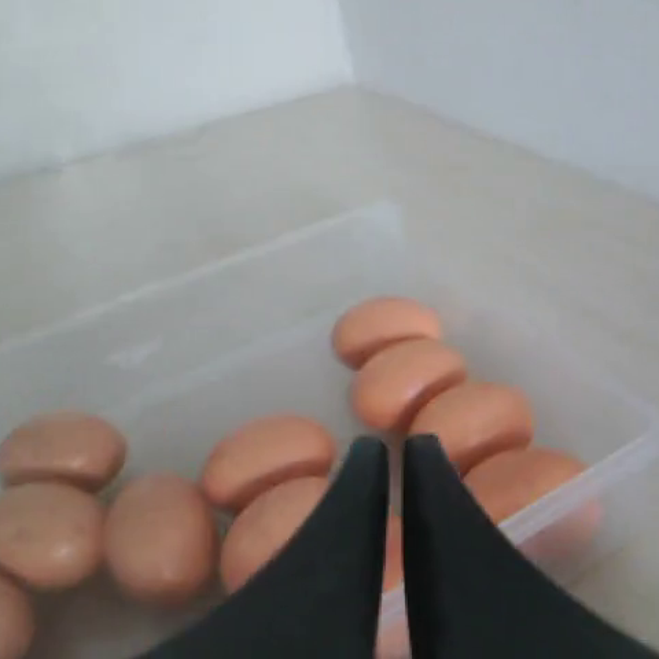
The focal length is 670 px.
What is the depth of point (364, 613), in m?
0.07
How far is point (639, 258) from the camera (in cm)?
46.5
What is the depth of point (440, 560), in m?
0.08
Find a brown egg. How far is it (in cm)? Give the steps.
Pixel: (159, 538)
Endpoints: (160, 474), (160, 604)
Span in pixels = 604 - 474 = 130 px
True span ~ 5.2 cm
Depth = focal length * true span / span in pixels = 670 * 5.2 / 130 = 26.8 cm
